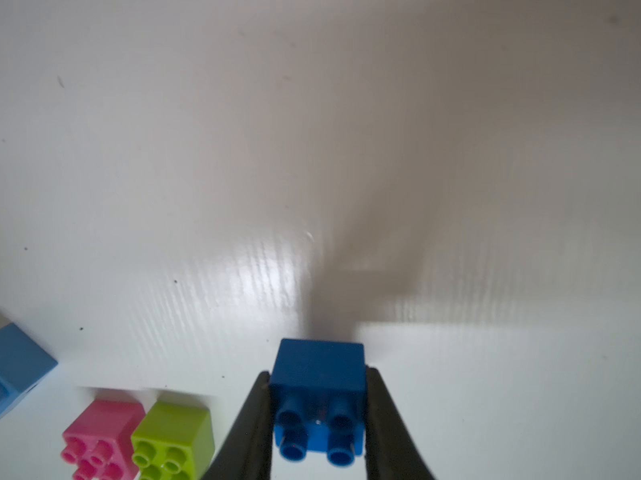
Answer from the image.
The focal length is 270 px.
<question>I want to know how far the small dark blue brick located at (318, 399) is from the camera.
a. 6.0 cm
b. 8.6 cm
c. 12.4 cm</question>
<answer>b</answer>
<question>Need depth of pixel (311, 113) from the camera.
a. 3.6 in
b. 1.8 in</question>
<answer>a</answer>
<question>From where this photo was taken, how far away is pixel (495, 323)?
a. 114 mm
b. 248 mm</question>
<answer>a</answer>
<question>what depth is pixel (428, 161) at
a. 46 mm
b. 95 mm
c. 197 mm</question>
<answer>b</answer>
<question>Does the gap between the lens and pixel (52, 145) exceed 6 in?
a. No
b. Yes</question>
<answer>a</answer>
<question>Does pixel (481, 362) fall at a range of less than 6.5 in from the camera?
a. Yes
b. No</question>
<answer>a</answer>
